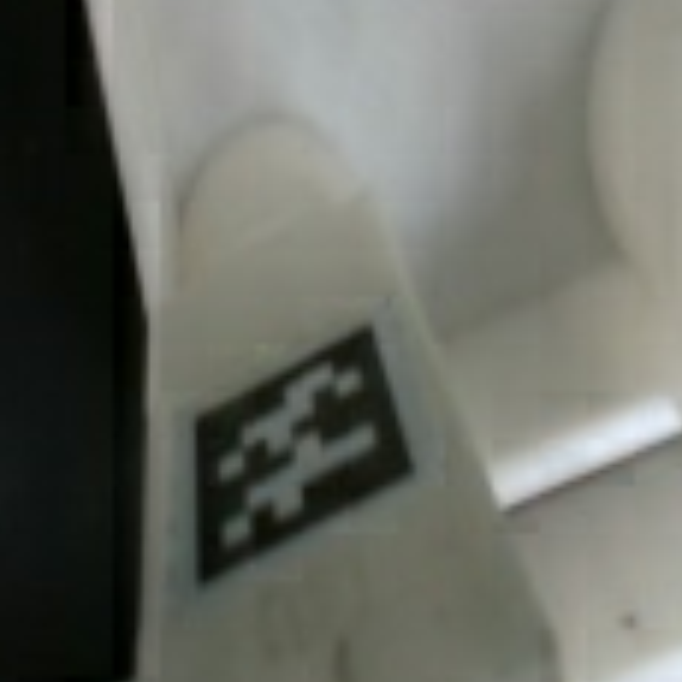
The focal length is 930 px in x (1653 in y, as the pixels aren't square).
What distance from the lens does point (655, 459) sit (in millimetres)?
174

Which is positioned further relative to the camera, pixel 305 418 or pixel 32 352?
pixel 32 352

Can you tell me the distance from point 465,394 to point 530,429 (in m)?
0.013

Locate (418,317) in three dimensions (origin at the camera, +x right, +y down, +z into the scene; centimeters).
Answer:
(0.8, -0.1, 10.3)

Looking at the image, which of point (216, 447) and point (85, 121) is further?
point (85, 121)

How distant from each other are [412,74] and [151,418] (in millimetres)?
62

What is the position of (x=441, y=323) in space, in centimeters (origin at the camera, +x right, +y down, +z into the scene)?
(1.7, -0.2, 15.9)

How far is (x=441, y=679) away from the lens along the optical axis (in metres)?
0.068

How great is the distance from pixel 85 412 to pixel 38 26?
0.122 feet

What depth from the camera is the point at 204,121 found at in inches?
5.66

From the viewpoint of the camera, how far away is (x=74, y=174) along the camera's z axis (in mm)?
144

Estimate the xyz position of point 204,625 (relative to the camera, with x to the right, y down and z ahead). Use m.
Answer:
(-0.012, 0.014, 0.080)

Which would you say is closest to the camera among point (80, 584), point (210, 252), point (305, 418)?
point (305, 418)

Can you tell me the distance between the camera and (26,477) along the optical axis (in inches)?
6.11

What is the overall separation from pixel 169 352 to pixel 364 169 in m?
0.048

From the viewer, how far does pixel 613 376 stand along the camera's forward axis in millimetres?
143

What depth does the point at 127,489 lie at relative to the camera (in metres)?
0.159

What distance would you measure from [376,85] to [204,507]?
6.8 cm

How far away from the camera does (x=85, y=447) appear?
0.156 metres

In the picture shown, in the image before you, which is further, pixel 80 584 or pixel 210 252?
pixel 80 584

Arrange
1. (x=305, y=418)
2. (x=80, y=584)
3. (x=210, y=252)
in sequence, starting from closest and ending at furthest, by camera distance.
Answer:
1. (x=305, y=418)
2. (x=210, y=252)
3. (x=80, y=584)

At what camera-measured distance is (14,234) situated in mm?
145

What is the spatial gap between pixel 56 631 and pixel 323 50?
0.074 metres
